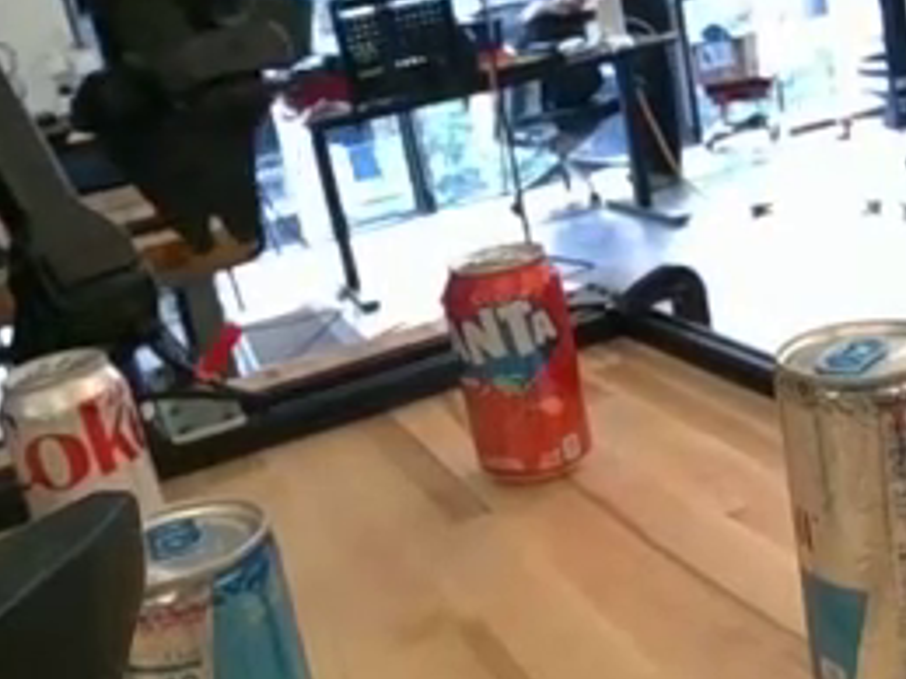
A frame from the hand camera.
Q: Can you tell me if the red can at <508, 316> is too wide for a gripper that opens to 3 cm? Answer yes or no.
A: Yes
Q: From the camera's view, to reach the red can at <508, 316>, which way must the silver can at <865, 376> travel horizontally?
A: left
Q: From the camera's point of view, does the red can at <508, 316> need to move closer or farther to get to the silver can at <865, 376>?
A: closer
